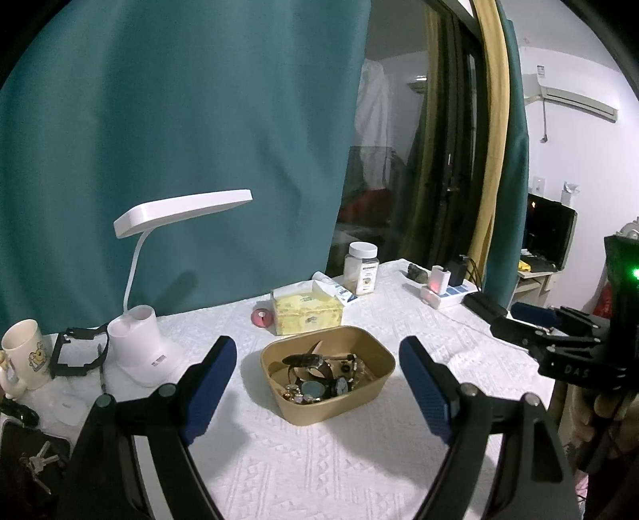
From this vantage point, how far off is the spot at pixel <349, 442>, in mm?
Approx. 239 mm.
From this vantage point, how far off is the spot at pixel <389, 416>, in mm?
Approx. 275 mm.
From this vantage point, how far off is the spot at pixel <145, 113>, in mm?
Approx. 240 mm.
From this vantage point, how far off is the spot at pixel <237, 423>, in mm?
Approx. 249 mm.
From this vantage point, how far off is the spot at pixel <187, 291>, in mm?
Approx. 430 mm.
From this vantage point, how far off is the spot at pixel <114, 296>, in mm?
Approx. 343 mm.
